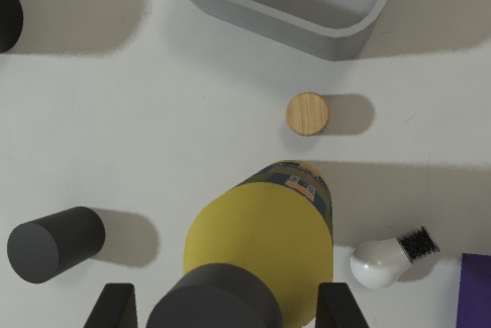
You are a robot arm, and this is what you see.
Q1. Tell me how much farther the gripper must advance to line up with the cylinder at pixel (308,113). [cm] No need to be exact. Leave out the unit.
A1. 12

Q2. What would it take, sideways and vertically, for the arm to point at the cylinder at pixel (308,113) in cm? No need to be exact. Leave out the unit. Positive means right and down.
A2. (5, -4)

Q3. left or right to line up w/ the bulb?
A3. right

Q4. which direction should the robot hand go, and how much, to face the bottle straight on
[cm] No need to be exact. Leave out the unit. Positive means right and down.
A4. (0, -2)

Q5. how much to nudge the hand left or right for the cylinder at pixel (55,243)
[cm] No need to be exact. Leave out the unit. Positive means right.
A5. -11

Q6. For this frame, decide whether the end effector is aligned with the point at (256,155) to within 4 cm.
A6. yes

